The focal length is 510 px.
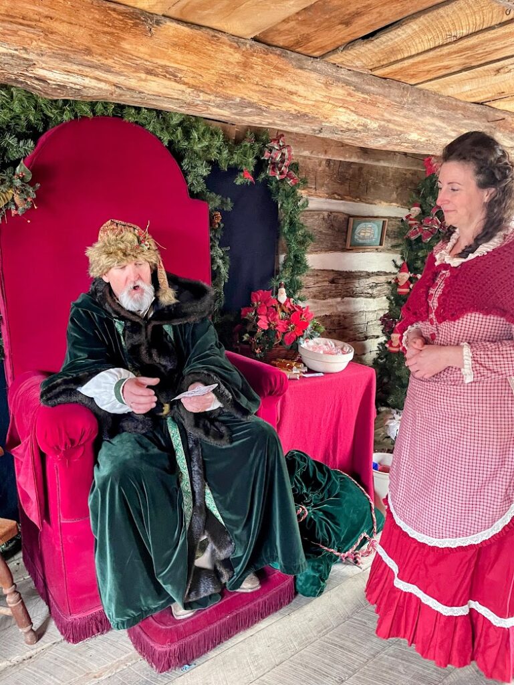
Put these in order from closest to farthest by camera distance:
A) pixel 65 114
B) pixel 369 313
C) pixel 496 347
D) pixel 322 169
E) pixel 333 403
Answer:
pixel 496 347 → pixel 65 114 → pixel 333 403 → pixel 322 169 → pixel 369 313

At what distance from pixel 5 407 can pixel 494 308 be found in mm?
2312

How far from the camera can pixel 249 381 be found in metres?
2.53

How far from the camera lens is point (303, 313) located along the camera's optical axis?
3238mm

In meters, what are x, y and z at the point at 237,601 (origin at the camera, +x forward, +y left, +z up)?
(2.14, 0.08, -1.08)

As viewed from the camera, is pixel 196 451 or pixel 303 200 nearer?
pixel 196 451

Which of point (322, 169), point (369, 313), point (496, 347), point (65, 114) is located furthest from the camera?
point (369, 313)

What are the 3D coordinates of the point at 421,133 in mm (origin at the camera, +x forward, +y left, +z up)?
(3068, -983, 1249)

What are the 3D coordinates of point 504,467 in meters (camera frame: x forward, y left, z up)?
(1.72, -0.83, -0.42)

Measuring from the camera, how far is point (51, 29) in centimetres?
179

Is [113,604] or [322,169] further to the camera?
[322,169]

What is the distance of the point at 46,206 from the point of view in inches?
96.0

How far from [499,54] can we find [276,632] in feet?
8.81

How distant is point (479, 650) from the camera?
1.84m

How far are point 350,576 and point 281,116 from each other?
91.1 inches

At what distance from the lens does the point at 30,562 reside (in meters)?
2.45

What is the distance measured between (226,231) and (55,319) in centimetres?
123

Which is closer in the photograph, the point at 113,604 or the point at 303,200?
the point at 113,604

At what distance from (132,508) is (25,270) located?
124cm

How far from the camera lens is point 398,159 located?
4.06 m

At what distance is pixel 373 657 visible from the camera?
204 centimetres

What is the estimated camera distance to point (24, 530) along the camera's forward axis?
2.44 m

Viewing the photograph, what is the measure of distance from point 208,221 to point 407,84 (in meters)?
1.34
